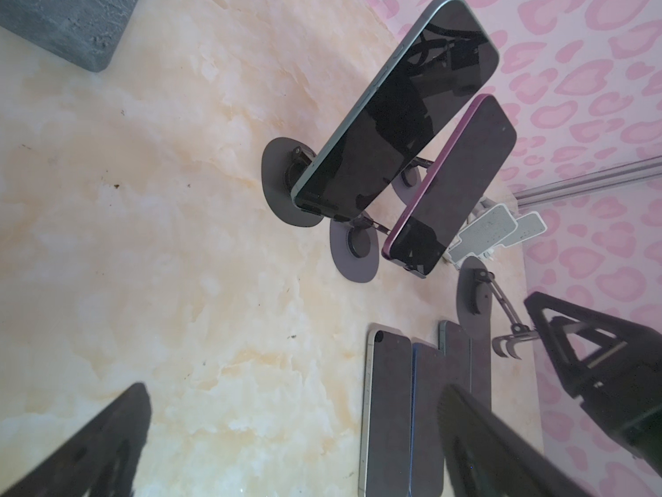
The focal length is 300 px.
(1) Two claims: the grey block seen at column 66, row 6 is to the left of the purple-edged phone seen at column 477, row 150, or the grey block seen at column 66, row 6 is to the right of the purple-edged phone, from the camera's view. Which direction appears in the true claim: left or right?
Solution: Left.
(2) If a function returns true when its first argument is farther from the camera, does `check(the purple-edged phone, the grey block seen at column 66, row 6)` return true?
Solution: Yes.
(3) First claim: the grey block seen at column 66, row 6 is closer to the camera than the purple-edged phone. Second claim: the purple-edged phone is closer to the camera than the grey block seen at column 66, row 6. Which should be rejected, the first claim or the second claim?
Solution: The second claim.
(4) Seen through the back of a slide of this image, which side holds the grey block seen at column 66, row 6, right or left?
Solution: Right.
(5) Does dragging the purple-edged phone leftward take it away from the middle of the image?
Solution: No.
